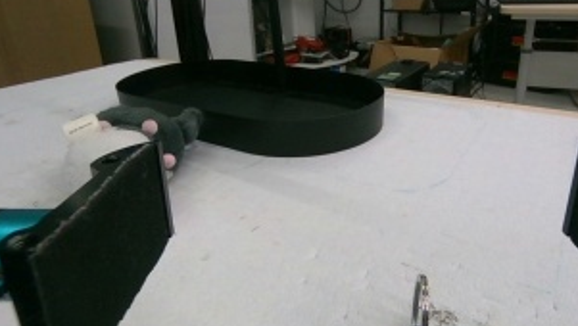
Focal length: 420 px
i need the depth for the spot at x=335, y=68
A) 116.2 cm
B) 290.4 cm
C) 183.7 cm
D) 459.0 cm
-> B
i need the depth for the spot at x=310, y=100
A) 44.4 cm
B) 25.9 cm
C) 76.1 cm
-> A
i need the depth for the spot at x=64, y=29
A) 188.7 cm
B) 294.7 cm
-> A
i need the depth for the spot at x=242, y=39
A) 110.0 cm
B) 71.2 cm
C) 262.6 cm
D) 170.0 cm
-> C
